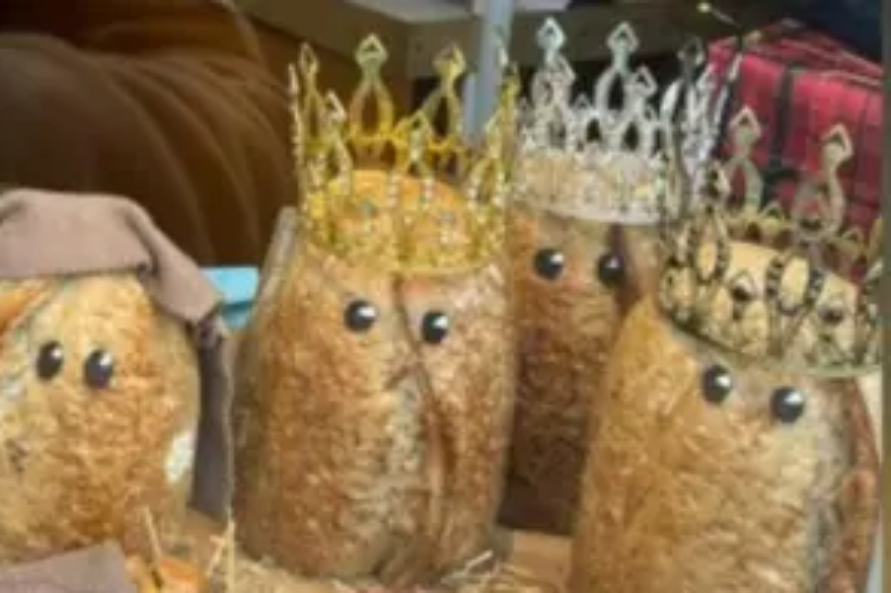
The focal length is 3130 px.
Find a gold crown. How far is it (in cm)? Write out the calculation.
Position in the image: (776, 266)
Opposite edges: (703, 165), (862, 372)
Span in pixels = √((862 - 703)² + (372 - 165)²) = 261 px
Physical span ≈ 14.5 cm
Depth = focal length × physical span / span in pixels = 3130 × 14.5 / 261 = 173.9 cm
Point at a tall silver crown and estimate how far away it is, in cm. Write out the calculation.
Position in the image: (612, 132)
Opposite edges: (518, 168), (728, 83)
Span in pixels = √((728 - 518)² + (168 - 83)²) = 227 px
Physical span ≈ 13.7 cm
Depth = focal length × physical span / span in pixels = 3130 × 13.7 / 227 = 188.9 cm
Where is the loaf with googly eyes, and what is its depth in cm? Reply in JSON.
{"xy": [734, 472], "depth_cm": 171.3}
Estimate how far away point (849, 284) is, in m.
1.75
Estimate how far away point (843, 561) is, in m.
1.72
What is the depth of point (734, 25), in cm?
226.1
